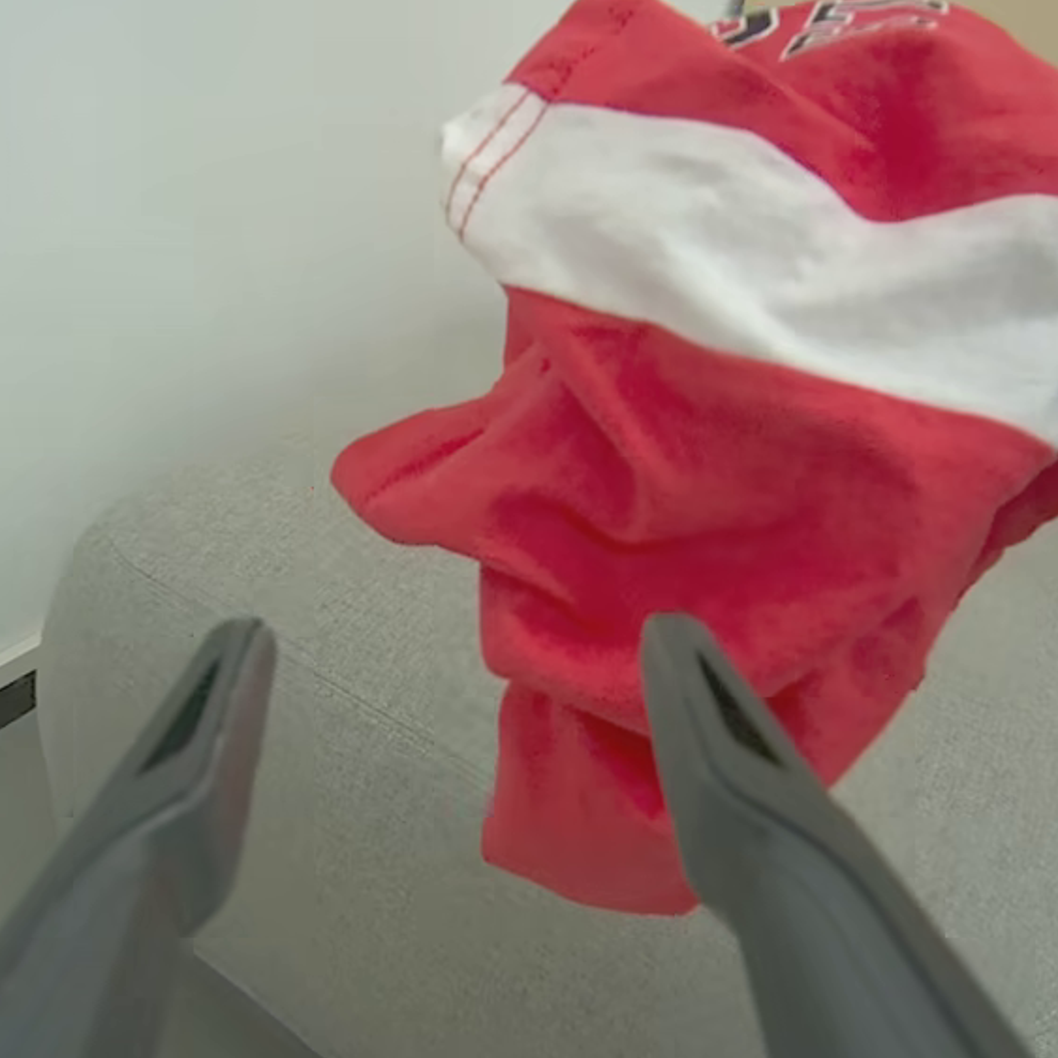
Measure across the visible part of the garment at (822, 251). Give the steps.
Physical size ≈ 14.3 cm
Edges: (481, 633), (1011, 41)
Apparent size = √((1011 − 481)² + (633 − 41)²) = 795 px
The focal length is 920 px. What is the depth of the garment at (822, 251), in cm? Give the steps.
Depth = focal length × physical size ÷ apparent size = 920 × 14.3 ÷ 795 = 16.5 cm
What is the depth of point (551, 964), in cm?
37.2
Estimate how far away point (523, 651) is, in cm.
18.1
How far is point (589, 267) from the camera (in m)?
0.169
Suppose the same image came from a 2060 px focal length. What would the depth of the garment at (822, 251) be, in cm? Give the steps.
Depth = focal length × physical size ÷ apparent size = 2060 × 14.3 ÷ 795 = 37.1 cm
